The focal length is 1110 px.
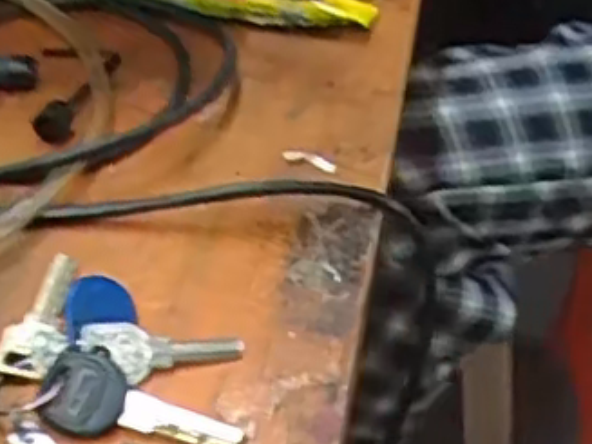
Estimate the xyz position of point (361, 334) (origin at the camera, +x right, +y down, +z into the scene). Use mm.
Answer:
(23, 40, 398)

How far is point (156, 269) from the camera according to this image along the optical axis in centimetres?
41.4

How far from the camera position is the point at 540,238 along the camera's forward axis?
0.691 metres

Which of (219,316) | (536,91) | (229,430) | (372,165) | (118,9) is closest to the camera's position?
(229,430)

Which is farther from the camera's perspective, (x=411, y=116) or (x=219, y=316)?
(x=411, y=116)

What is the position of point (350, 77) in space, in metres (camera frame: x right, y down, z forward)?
(0.025, -0.067, 0.515)

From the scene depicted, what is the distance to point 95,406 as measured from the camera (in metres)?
0.361

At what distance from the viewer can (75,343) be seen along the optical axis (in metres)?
0.381

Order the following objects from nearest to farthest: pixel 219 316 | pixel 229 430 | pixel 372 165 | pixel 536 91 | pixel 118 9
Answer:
pixel 229 430, pixel 219 316, pixel 372 165, pixel 118 9, pixel 536 91

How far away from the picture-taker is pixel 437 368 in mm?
702

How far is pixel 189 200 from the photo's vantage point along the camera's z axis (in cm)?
43.7

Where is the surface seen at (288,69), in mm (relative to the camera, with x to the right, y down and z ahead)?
(-4, -73, 535)

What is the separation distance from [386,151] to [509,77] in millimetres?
202

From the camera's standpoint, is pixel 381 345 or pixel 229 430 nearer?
pixel 229 430

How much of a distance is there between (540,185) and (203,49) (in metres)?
0.219

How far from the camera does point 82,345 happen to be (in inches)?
14.98

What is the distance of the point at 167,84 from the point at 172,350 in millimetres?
164

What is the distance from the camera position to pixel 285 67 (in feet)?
1.751

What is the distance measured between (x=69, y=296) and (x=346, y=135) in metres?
0.149

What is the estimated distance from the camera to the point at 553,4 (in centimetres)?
93.6

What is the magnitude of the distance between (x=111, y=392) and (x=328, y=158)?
0.516 ft

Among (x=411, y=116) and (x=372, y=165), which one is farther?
(x=411, y=116)

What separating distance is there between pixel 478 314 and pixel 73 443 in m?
0.363
